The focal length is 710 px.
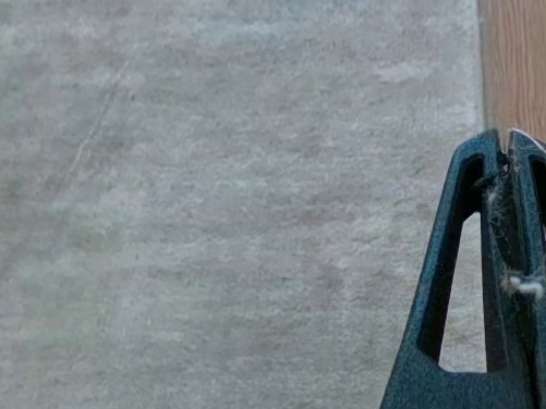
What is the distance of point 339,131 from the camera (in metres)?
0.839

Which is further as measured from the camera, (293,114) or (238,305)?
(293,114)

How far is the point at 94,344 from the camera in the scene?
0.782 m

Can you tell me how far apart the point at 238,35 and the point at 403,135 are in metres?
0.264

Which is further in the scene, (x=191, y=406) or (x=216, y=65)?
(x=216, y=65)

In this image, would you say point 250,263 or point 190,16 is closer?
point 250,263

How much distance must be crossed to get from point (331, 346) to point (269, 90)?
0.331 metres

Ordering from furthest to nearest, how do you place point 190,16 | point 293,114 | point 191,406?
point 190,16, point 293,114, point 191,406

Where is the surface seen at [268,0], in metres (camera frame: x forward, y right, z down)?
(0.956, -0.001, -0.268)

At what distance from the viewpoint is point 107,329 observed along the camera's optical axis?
2.586ft

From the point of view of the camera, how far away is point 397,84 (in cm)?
85.5

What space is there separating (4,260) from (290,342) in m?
0.330

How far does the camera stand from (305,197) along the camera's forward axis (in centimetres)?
80.8

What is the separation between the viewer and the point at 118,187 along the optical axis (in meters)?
0.866

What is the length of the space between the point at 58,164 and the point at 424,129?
42.4cm

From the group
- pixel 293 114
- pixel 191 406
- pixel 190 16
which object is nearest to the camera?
pixel 191 406

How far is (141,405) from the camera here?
74.1 centimetres

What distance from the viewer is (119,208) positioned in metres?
0.853

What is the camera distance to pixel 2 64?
3.228ft

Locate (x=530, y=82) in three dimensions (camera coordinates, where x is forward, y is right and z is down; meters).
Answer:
(0.827, 0.314, -0.151)

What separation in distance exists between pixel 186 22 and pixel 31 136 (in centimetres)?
23.4

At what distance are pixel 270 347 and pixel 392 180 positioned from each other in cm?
22.5

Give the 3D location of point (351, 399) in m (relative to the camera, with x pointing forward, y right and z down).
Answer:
(0.693, 0.078, 0.190)
